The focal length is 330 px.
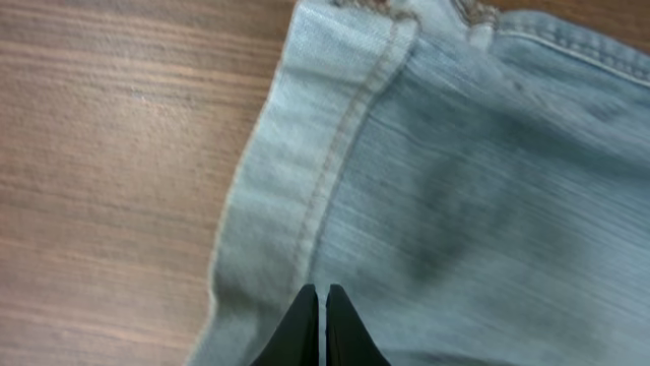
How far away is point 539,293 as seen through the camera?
0.455 feet

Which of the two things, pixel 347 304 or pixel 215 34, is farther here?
pixel 215 34

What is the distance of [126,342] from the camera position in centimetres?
12.9

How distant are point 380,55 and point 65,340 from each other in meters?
0.16

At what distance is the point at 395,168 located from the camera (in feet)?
0.42

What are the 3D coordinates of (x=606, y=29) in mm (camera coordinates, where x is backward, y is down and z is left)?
(-133, -63, -115)

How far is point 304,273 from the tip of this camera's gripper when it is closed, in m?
0.04

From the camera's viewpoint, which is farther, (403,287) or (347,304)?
(403,287)

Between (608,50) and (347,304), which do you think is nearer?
(347,304)

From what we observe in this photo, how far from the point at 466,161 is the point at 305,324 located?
0.10 metres

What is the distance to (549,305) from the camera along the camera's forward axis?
0.458 feet

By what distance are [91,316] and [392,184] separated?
12.8 cm

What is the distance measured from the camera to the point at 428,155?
0.425ft

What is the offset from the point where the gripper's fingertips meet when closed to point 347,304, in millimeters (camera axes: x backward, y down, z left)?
(16, -5, -6)

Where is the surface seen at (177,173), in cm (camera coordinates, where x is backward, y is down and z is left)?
(-12.5, -0.4, 5.6)

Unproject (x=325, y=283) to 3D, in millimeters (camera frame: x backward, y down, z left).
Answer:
(-131, 39, 0)

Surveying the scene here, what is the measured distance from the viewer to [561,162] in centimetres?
13.4

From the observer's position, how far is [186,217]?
127 mm

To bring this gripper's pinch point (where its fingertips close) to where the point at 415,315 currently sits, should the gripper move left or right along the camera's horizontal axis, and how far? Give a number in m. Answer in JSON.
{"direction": "right", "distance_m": 0.038}

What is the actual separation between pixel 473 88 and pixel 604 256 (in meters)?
0.09

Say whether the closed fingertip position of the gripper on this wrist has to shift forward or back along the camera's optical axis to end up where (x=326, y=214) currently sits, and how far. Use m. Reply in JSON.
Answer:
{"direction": "forward", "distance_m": 0.033}

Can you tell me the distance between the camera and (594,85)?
0.13 meters

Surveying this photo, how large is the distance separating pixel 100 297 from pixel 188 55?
0.324 ft

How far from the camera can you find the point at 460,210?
0.13m

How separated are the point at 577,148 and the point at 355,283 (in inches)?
4.13
